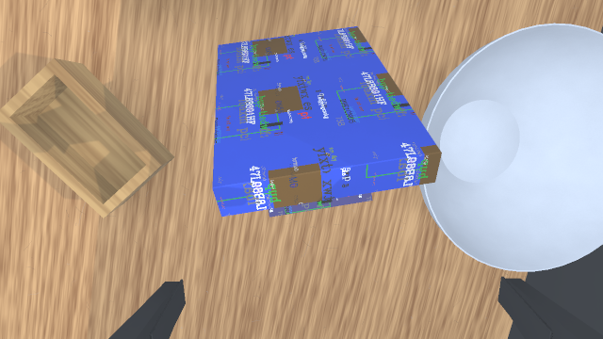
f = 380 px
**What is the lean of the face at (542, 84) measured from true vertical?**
About 39°.

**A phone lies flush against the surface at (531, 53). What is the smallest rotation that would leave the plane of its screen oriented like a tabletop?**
About 59°.

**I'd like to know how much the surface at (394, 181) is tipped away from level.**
About 31°.

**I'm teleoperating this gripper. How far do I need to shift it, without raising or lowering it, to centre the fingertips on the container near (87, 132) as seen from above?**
About 15.9 cm.

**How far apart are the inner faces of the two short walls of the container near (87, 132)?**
About 8.5 cm.

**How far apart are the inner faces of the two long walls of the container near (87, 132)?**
About 4.4 cm.

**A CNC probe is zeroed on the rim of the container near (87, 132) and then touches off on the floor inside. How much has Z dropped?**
About 3.4 cm.

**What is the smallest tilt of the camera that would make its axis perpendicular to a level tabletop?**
About 12°.

